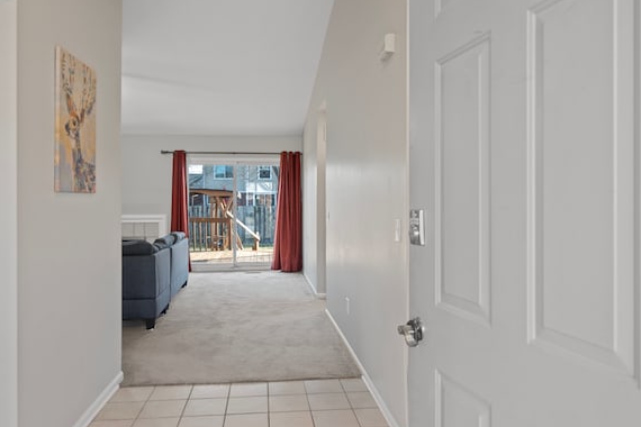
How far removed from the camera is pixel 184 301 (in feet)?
17.5

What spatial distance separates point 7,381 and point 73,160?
3.28 feet

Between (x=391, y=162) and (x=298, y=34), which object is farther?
(x=298, y=34)

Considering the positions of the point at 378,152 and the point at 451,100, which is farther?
the point at 378,152

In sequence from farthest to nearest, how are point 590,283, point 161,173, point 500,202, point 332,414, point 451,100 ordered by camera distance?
1. point 161,173
2. point 332,414
3. point 451,100
4. point 500,202
5. point 590,283

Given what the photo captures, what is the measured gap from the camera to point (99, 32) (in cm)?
253

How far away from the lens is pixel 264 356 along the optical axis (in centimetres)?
341

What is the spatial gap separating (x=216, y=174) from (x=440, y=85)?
24.4ft

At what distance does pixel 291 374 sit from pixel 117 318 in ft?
3.85

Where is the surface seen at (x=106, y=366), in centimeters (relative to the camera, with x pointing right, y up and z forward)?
(-125, -89, 267)

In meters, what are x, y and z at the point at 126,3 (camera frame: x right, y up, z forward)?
(-1.55, 1.68, 3.65)

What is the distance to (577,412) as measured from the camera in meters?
0.62

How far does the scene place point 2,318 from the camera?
1.70 meters

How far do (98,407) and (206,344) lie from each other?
47.7 inches

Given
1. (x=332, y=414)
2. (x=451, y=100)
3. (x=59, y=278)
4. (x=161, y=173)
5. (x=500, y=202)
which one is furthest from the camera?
(x=161, y=173)

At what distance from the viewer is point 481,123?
0.84 metres

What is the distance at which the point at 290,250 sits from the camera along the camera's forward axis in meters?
7.71

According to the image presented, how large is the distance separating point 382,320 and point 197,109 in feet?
15.8

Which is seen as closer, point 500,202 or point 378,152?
point 500,202

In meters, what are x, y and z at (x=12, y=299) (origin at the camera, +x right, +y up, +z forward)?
(-1.15, -0.32, 1.71)

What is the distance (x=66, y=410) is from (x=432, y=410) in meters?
1.88

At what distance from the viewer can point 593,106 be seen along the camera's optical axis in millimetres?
604

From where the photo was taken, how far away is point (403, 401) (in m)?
2.16
